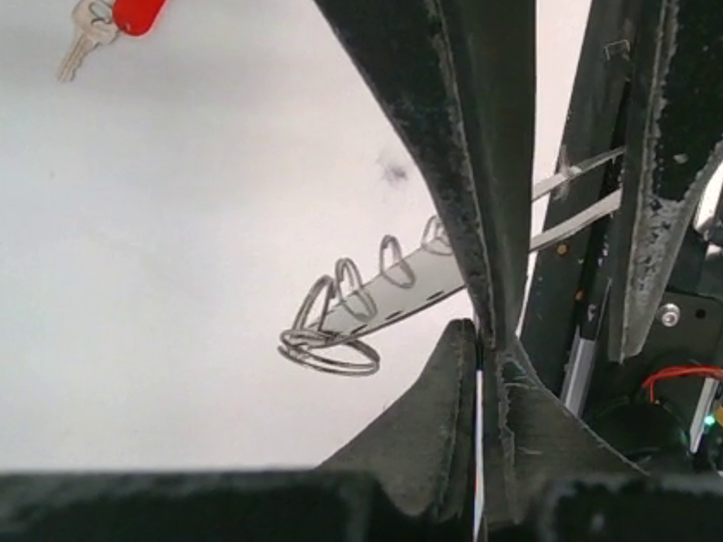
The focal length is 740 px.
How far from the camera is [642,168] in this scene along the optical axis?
0.08 m

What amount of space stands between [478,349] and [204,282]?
37.4 centimetres

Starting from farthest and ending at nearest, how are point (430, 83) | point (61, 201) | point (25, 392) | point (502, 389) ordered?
point (25, 392) > point (61, 201) > point (502, 389) > point (430, 83)

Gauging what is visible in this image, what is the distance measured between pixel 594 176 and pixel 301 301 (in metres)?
0.19

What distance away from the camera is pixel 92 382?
521 mm

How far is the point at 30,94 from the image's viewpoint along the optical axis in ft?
1.50

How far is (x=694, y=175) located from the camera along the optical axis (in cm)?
8.0

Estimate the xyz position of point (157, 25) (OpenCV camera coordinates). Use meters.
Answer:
(-0.110, -0.136, 0.427)

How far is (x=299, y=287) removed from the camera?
1.539ft

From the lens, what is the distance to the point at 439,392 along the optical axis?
0.339 ft

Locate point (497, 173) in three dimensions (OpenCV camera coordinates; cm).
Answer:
(1.8, -1.3, 9.5)

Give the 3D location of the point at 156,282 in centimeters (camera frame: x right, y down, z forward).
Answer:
(-12.3, 0.6, 48.6)

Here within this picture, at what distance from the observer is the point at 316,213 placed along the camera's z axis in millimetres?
450

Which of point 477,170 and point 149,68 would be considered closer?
point 477,170

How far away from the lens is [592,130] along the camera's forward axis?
40.1 cm

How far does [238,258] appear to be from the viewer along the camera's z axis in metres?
0.47

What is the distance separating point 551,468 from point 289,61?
375mm

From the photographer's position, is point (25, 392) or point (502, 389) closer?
point (502, 389)

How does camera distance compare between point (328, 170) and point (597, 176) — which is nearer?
point (597, 176)

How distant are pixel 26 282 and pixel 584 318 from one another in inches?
13.66

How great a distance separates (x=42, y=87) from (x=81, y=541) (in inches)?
18.29

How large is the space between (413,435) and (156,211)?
405 mm

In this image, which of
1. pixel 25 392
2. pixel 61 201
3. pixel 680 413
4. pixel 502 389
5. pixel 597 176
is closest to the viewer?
pixel 502 389
